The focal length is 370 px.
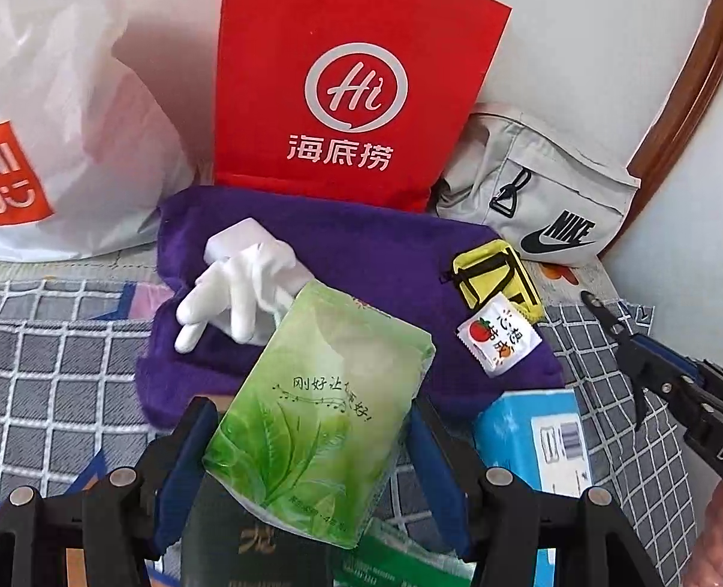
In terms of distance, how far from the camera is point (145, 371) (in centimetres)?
18.9

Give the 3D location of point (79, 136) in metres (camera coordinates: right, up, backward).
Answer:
(-0.167, 0.101, -0.161)

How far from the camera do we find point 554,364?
1.047ft

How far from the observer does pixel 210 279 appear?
0.759 ft

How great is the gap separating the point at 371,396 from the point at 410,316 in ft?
0.779

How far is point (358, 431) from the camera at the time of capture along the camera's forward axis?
0.105 metres

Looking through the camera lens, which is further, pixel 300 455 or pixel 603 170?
pixel 603 170

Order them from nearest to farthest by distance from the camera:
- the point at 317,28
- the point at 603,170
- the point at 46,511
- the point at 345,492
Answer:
1. the point at 46,511
2. the point at 345,492
3. the point at 317,28
4. the point at 603,170

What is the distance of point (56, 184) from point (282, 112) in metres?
0.187

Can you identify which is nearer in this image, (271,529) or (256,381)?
(256,381)

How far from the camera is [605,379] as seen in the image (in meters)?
0.395

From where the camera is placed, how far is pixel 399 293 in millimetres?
357

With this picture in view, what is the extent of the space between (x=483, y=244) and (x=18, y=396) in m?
0.482

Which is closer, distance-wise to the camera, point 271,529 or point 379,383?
point 379,383

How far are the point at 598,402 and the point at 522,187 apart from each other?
0.268 meters

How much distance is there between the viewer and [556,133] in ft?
1.186

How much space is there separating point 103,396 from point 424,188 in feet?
1.161

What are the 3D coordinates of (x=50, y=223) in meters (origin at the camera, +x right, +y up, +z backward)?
(-0.231, 0.057, -0.201)

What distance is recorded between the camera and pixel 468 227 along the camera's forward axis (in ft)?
1.343

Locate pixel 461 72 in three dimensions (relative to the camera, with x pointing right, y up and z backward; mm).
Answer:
(93, 191, -272)

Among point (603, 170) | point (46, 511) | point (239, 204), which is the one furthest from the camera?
point (603, 170)

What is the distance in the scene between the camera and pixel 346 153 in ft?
1.059

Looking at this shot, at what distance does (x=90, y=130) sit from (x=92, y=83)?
1.24 inches
